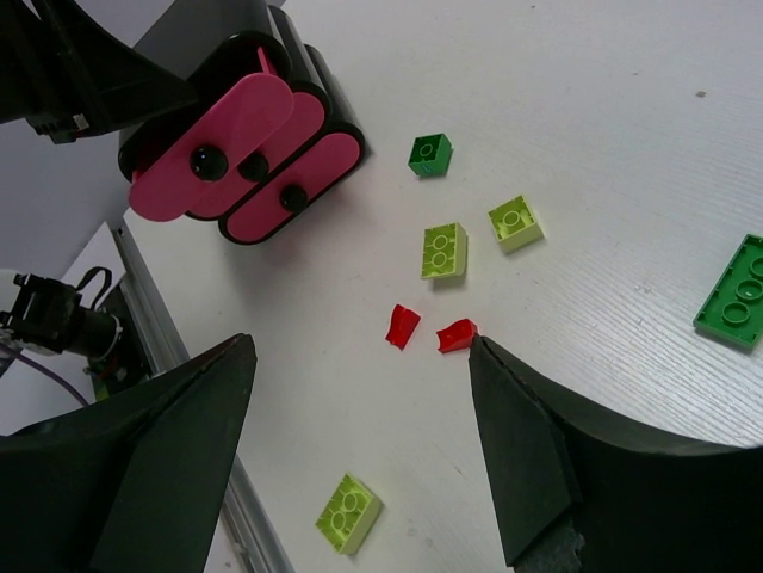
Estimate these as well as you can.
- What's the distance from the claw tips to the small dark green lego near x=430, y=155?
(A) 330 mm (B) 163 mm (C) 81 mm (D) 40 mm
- A
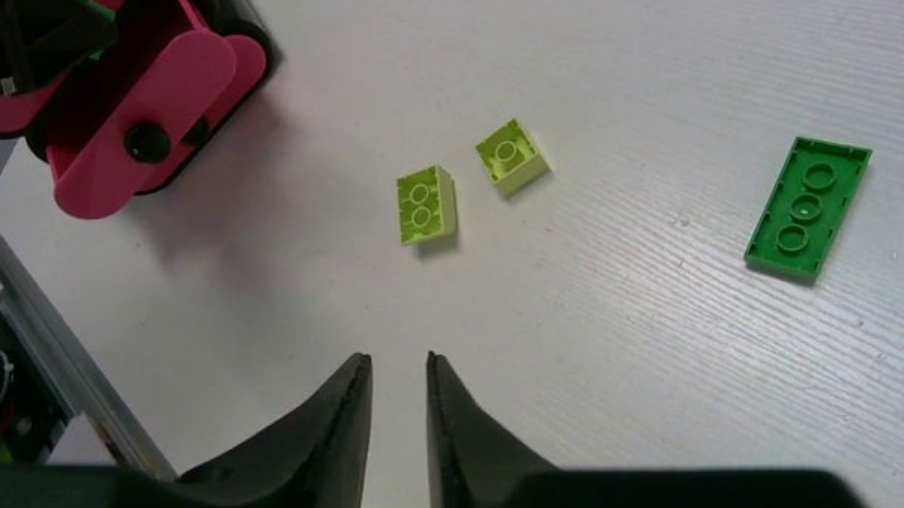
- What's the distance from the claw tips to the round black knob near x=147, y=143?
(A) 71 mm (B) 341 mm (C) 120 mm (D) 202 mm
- B
